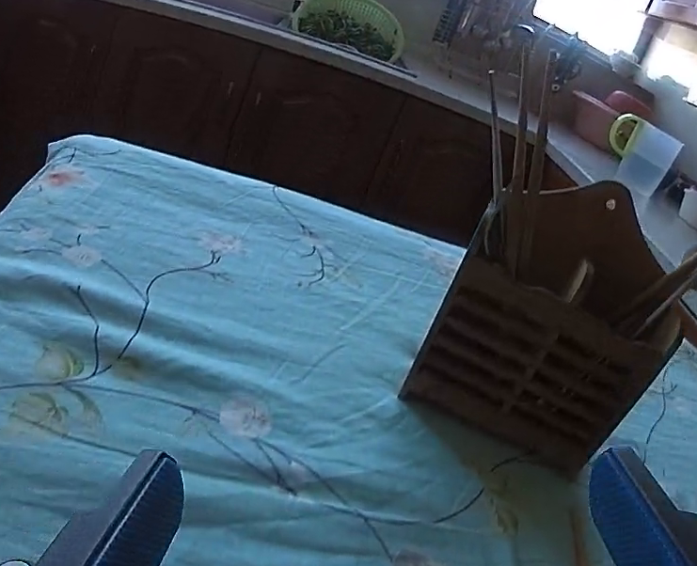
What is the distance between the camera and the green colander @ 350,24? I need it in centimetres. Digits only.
145.2

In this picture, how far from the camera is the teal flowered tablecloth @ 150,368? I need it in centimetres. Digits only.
32.3

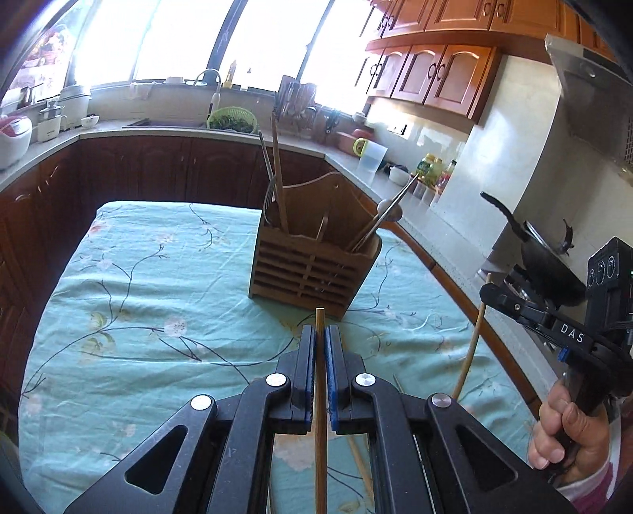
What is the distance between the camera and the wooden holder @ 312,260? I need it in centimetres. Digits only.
29.6

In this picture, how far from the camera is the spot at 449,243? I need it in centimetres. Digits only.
68.9

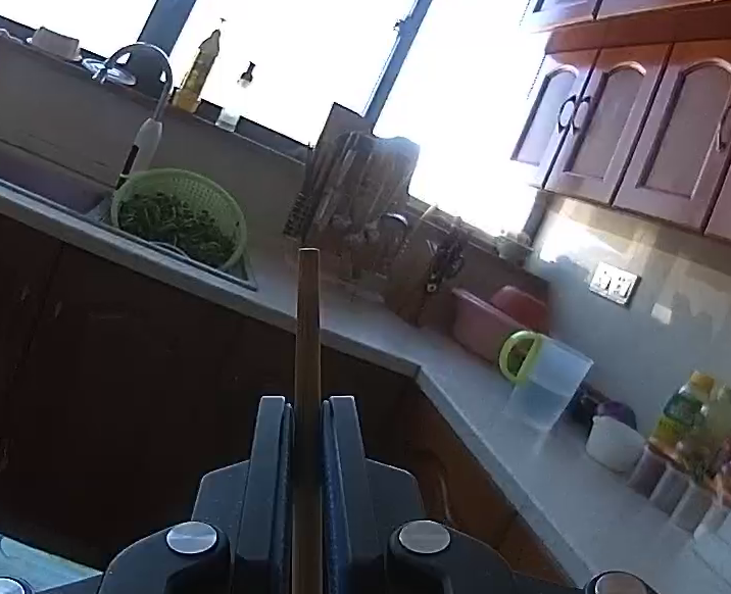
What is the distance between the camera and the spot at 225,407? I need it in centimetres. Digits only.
115.7

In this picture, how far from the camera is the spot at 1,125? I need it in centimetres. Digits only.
136.2

